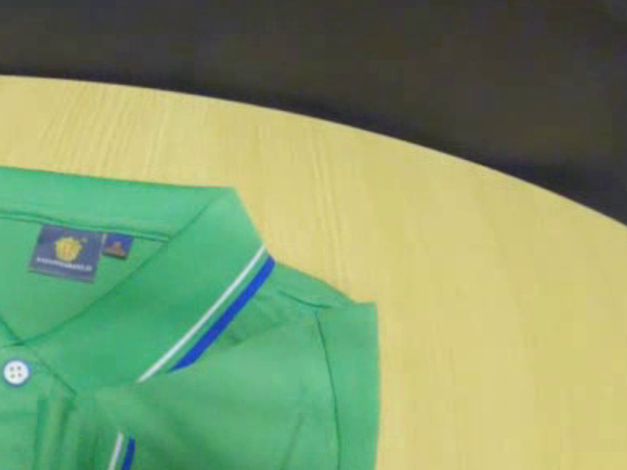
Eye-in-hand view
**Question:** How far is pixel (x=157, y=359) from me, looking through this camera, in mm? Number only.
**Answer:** 180

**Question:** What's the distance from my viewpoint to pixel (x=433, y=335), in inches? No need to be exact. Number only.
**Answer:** 10

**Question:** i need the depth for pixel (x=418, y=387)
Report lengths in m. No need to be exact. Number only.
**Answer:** 0.22

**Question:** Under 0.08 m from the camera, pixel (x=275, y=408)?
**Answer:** no

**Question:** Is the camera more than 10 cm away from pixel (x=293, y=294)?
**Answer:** yes

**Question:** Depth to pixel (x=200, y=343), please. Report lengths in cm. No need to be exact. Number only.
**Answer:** 19

